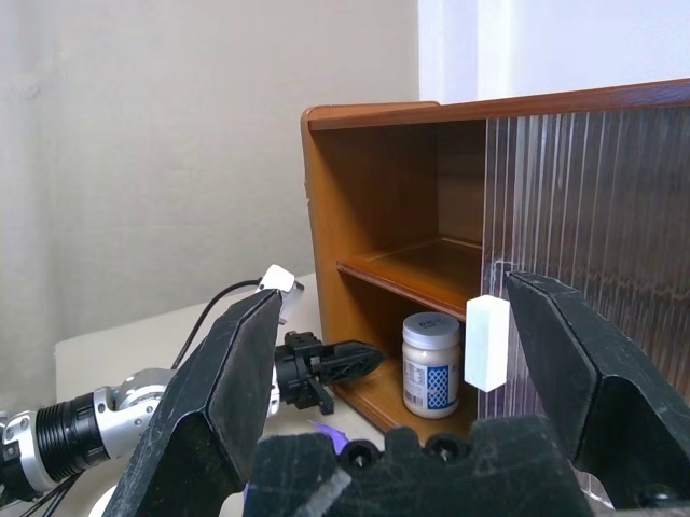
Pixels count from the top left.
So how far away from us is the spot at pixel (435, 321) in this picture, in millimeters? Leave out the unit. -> 404
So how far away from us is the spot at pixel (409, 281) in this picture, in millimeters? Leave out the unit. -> 372
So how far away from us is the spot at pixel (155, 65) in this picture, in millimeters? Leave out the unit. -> 691
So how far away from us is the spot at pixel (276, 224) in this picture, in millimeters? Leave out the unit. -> 868
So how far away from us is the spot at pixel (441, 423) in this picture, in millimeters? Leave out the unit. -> 388
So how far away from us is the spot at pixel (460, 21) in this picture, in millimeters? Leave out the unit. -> 816
